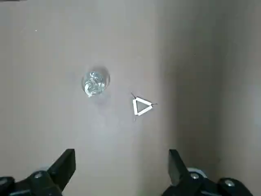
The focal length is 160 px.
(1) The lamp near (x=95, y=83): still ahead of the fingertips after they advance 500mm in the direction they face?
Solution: No.
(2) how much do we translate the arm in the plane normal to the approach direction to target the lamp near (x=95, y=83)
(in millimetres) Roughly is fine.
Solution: 115mm to the left / 60mm up.
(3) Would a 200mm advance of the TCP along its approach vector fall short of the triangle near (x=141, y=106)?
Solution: Yes.
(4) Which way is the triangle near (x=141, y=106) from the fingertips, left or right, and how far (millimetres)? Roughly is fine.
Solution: 38mm to the right.
